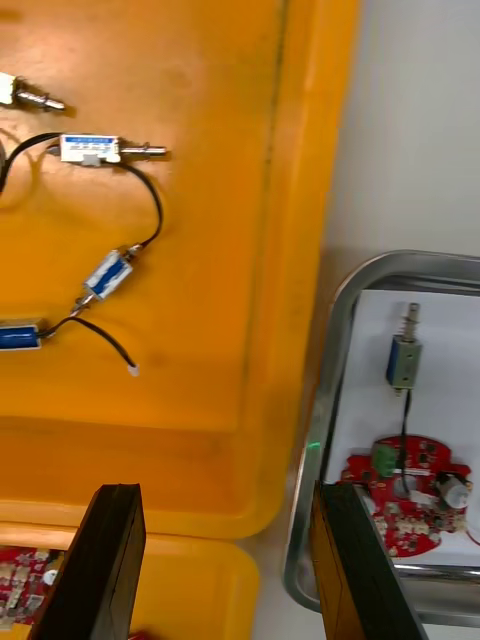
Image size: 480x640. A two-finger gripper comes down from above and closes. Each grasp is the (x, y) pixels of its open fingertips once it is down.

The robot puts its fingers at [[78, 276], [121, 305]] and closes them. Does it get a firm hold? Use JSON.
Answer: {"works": true}

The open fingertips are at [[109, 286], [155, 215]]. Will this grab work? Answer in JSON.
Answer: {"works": false, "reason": "finger_hits_object"}

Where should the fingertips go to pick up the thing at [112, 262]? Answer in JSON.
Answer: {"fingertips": [[84, 254], [133, 299]]}

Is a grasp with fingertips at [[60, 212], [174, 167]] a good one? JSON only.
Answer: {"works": false, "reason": "slips"}

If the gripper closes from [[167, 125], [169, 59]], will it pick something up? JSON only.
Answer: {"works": false, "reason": "misses"}

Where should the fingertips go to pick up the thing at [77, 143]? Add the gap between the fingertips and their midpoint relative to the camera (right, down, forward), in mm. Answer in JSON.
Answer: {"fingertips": [[97, 116], [97, 187]], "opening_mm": 36, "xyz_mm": [-71, -84, 208]}

